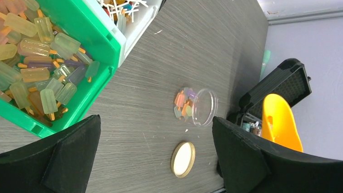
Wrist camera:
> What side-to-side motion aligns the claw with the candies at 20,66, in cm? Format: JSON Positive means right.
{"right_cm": -14.6}
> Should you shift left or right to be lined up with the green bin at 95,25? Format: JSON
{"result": "left"}
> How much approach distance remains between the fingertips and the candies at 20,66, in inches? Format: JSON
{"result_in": 3.0}
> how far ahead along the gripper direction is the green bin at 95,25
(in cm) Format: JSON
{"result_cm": 9.6}
